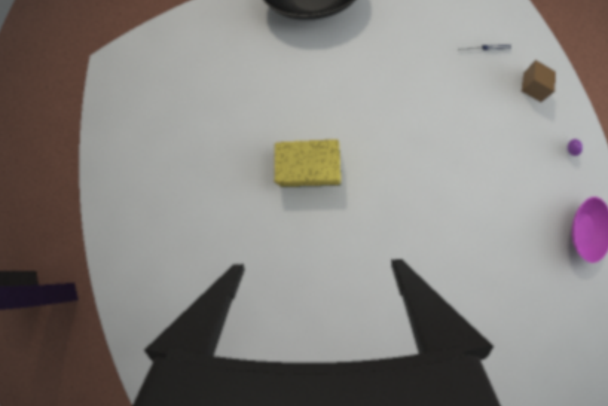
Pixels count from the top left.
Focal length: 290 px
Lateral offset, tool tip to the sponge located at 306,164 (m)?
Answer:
left by 0.021m
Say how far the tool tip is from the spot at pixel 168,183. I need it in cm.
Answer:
approx. 38.2cm
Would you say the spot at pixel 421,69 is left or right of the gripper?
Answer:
right
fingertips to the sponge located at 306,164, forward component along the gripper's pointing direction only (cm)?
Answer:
approx. 23.6cm
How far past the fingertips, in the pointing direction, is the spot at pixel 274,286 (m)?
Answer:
approx. 0.185m
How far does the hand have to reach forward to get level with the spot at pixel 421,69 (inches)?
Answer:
approx. 13.7in
